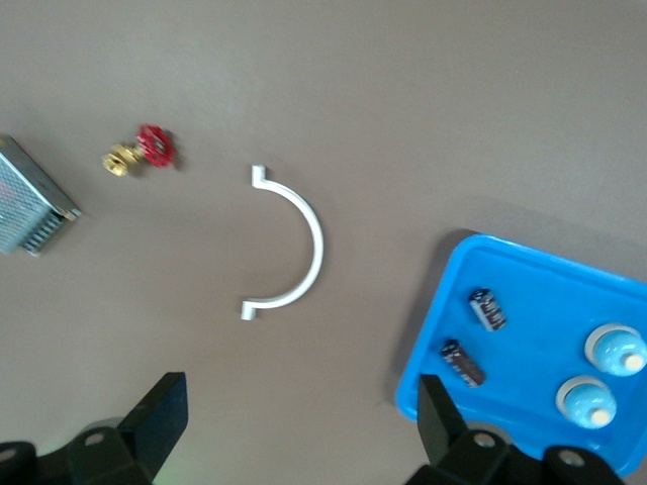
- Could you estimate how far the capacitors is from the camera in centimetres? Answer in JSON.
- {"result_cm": 49.6}
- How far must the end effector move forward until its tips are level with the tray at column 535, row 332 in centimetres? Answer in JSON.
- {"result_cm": 33.9}
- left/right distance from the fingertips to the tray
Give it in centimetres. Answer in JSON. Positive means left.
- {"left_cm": -28.2}
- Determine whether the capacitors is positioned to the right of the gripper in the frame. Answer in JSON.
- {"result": true}
